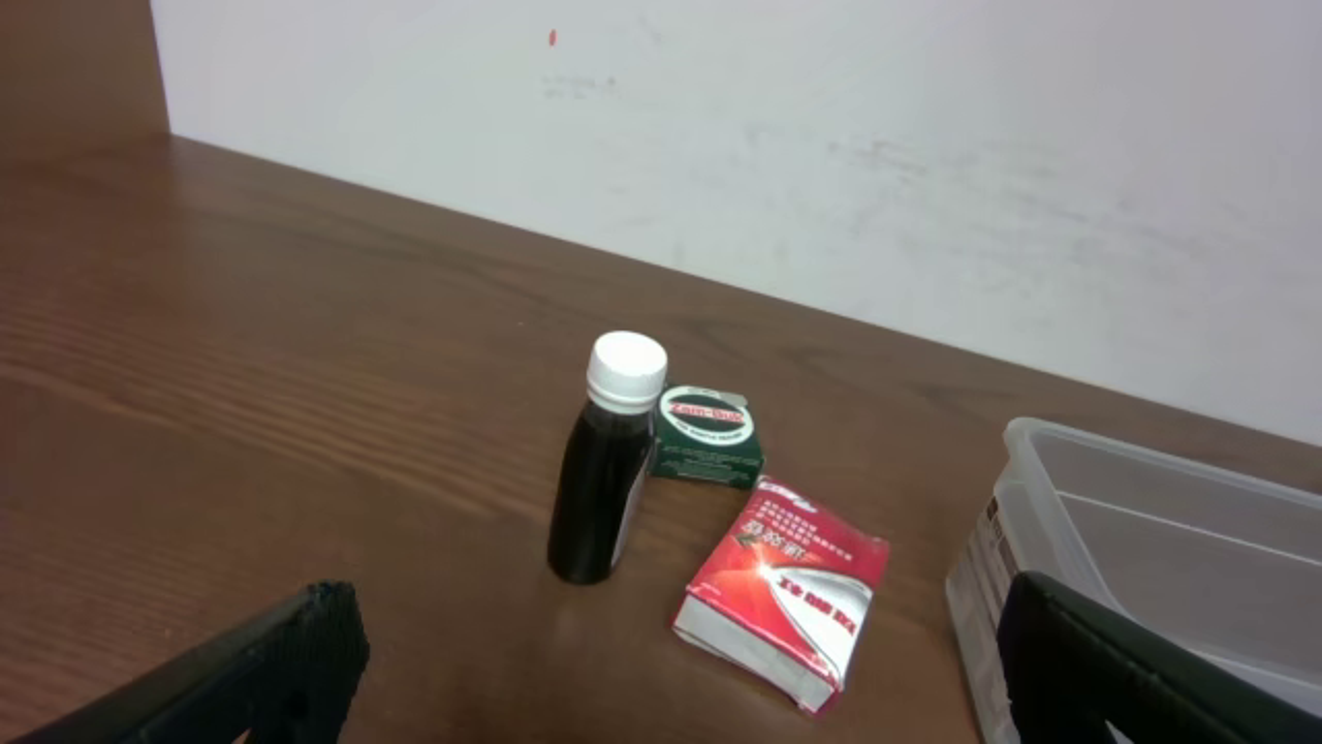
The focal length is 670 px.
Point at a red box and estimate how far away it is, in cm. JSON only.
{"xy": [773, 610], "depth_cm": 26.9}
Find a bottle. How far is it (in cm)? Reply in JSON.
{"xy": [604, 468], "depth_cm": 26.6}
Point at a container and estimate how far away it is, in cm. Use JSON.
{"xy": [1172, 536], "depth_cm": 32.7}
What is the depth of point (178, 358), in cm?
37.0
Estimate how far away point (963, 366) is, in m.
0.591
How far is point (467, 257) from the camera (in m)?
0.554
